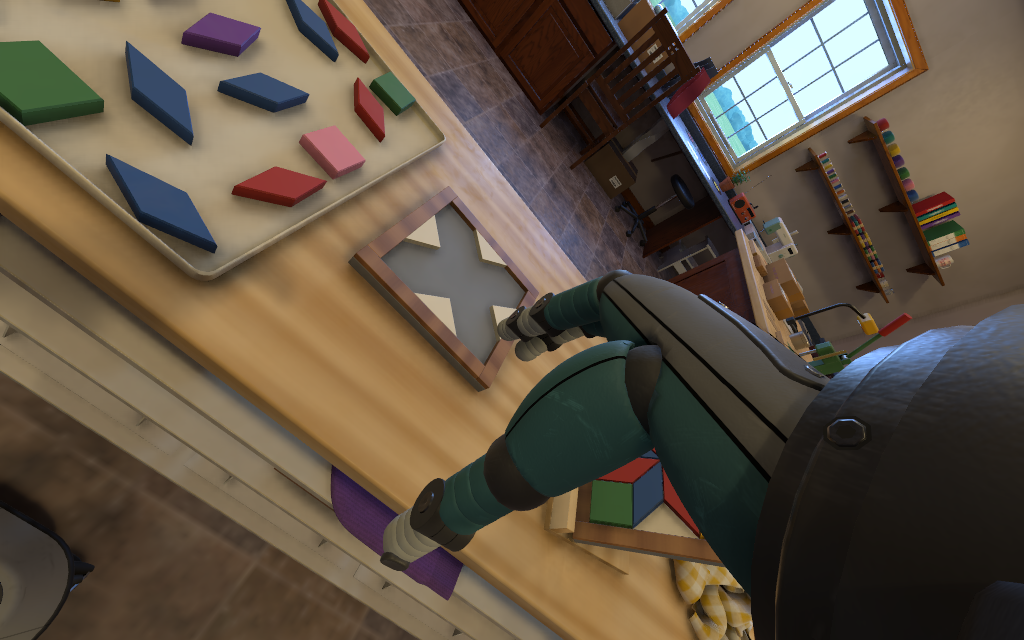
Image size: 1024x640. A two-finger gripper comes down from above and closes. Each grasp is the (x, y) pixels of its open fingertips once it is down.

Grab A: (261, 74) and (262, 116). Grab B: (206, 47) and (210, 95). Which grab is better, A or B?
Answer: A

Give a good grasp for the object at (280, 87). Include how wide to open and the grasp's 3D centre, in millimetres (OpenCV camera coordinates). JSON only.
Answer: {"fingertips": [[231, 74], [286, 121]], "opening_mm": 61, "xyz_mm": [-274, -241, 414]}

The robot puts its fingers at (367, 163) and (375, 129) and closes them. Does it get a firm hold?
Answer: No

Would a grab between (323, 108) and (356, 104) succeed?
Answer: No

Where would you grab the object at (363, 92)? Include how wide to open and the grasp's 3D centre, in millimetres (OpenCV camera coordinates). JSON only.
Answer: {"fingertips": [[349, 120], [385, 109]], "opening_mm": 80, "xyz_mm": [-198, -284, 525]}

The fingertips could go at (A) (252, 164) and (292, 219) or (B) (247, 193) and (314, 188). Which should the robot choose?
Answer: A

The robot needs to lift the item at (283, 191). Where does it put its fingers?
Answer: [[282, 164], [283, 219]]

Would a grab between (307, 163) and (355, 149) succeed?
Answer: Yes

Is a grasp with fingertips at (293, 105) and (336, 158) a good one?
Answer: No

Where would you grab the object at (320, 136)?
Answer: [[308, 129], [355, 180]]

